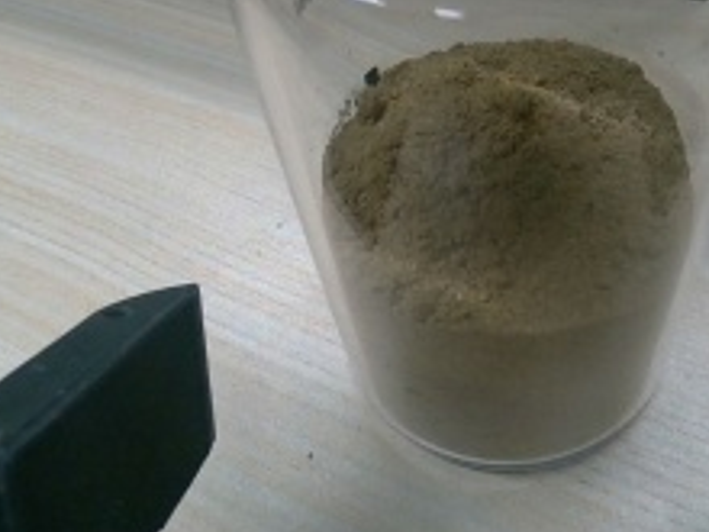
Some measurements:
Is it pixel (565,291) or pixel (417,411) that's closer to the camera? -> Pixel (565,291)
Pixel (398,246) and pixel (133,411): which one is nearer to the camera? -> Pixel (133,411)
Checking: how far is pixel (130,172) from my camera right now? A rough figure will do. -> ~0.22 m
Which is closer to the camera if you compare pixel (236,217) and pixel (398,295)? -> Pixel (398,295)
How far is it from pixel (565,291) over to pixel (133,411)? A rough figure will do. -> ~0.06 m
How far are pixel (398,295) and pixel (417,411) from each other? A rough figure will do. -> ~0.04 m
